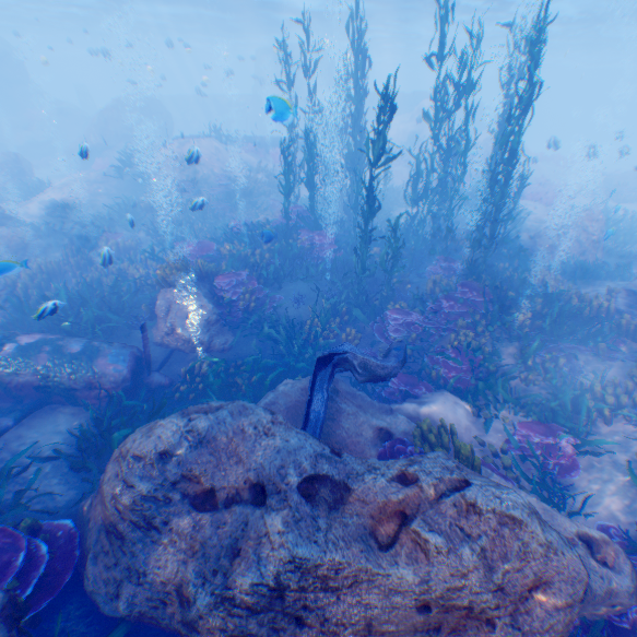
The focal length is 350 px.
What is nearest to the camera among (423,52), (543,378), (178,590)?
(178,590)

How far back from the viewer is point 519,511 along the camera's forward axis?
3488 millimetres

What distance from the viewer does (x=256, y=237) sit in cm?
1271

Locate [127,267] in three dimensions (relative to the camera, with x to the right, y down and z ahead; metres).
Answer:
(-6.83, -1.82, 12.81)

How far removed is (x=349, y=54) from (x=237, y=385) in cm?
7235

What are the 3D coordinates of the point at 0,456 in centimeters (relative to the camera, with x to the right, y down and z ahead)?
(-581, 253, 651)

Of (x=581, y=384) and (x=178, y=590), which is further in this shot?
(x=581, y=384)

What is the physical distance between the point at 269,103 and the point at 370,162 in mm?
3258

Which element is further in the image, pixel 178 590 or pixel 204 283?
pixel 204 283

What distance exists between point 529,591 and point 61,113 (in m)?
47.9

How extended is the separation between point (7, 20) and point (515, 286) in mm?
62430

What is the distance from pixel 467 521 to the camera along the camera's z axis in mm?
3488

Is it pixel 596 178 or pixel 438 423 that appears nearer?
pixel 438 423

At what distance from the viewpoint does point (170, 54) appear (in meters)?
70.2

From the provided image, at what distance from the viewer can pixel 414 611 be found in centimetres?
331

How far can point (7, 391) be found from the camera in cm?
736

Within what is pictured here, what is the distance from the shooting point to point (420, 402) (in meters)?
7.71

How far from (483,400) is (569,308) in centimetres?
437

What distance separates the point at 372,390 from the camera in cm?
946

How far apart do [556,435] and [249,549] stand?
5.83 metres

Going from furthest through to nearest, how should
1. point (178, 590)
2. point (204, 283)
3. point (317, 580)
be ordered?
point (204, 283), point (178, 590), point (317, 580)

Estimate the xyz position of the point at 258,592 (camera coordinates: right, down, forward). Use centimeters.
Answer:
(-62, 286, 357)

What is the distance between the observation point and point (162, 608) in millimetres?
3988
